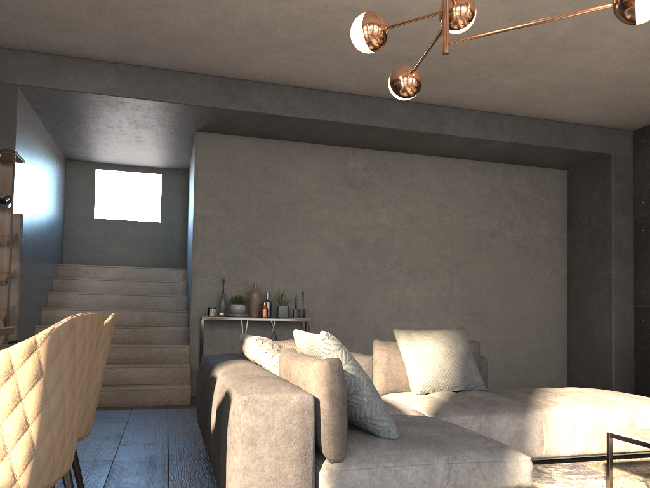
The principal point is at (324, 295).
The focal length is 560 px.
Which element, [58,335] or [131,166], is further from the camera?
[131,166]

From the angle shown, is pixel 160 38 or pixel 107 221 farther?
pixel 107 221

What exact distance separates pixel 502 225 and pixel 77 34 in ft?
16.1

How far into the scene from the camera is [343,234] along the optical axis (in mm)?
6272

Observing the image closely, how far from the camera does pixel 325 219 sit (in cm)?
622

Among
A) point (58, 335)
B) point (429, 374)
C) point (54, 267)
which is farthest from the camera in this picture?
point (54, 267)

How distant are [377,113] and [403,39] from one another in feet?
3.88

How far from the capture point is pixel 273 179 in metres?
6.08

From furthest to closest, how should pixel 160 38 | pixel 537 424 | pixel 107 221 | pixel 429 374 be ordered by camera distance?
1. pixel 107 221
2. pixel 160 38
3. pixel 429 374
4. pixel 537 424

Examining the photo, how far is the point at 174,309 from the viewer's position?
653 cm

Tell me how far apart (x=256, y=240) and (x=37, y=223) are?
217 cm

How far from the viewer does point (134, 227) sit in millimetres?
7260

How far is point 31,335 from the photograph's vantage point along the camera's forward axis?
547 cm

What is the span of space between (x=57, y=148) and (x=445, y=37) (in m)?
5.36

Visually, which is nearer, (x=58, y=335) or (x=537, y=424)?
(x=58, y=335)

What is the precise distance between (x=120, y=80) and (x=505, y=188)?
14.7ft

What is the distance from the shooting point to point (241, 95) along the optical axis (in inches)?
207

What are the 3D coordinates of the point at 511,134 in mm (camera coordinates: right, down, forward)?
(2010, -1736, 6048)

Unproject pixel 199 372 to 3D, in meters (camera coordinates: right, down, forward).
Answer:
(-0.78, 0.48, 3.50)

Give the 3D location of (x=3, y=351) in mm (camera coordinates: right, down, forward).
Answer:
(-709, 124, 1237)

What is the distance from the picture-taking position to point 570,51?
461 cm

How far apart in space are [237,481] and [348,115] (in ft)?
14.6

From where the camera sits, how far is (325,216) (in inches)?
245
